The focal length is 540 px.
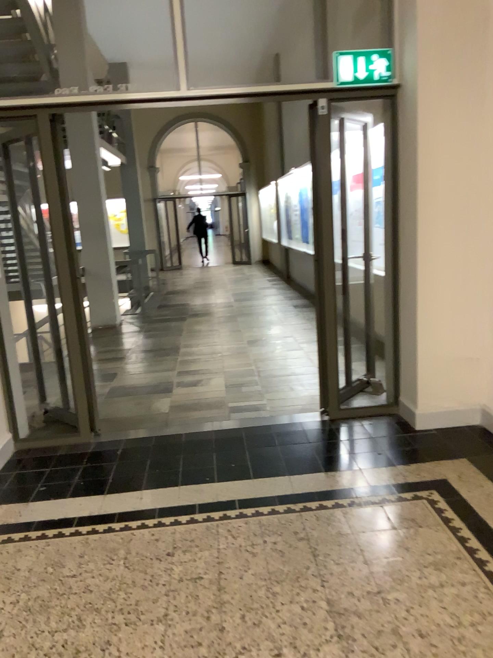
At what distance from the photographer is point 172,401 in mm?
4375

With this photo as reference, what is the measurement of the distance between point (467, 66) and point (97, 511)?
3204 mm

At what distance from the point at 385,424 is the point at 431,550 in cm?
137

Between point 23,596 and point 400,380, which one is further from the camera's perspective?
point 400,380

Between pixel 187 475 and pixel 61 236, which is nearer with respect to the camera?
pixel 187 475

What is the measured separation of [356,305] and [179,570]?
2420mm

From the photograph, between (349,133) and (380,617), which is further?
(349,133)

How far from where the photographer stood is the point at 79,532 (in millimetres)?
2604

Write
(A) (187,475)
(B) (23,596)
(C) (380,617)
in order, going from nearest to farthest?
(C) (380,617)
(B) (23,596)
(A) (187,475)

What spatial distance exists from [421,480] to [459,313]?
1143 millimetres

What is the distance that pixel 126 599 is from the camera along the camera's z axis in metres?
2.12

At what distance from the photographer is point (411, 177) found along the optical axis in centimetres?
324

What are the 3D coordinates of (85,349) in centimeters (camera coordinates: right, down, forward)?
(-108, 15, 361)

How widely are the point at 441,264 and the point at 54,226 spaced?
2462 millimetres

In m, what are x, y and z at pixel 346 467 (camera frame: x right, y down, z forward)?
(0.56, 0.79, 3.06)

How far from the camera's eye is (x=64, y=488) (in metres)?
3.03

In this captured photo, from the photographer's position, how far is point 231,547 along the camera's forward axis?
2.41 metres

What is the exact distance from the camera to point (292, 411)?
3969 millimetres

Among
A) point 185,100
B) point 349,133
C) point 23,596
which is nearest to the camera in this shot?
point 23,596

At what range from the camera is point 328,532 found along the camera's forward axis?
246 cm

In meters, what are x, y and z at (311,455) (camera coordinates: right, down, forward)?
(0.38, 0.76, 3.25)

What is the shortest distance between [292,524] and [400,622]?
727mm

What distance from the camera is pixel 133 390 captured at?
467cm
